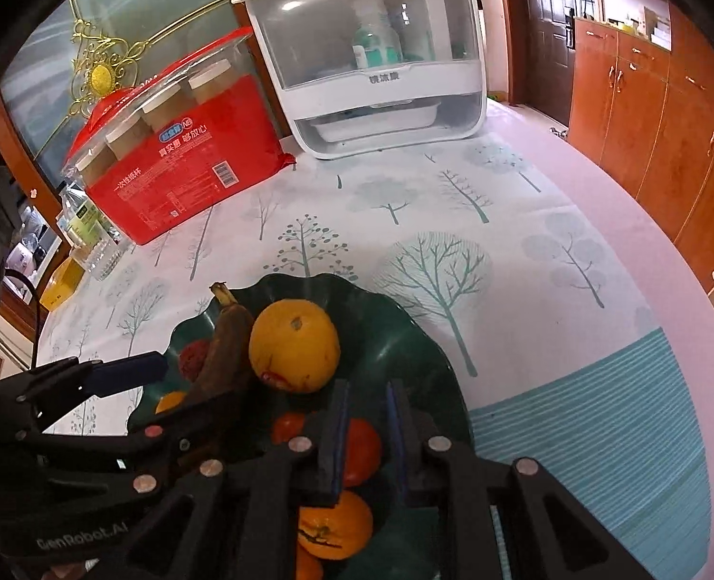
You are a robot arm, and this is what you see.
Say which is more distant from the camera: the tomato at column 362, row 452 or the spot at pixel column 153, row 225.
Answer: The spot at pixel column 153, row 225.
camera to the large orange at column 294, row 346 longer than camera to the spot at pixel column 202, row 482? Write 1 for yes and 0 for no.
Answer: 1
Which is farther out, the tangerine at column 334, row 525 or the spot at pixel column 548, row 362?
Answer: The spot at pixel column 548, row 362.
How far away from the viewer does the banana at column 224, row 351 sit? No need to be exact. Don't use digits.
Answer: Seventeen centimetres.
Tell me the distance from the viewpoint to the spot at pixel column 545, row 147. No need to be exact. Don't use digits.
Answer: Twenty-nine centimetres.
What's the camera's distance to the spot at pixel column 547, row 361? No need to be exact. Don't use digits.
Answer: Fifteen centimetres.
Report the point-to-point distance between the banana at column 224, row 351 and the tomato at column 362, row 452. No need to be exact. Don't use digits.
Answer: Ten centimetres.
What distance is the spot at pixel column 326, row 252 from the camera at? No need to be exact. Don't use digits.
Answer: Twenty-five centimetres.
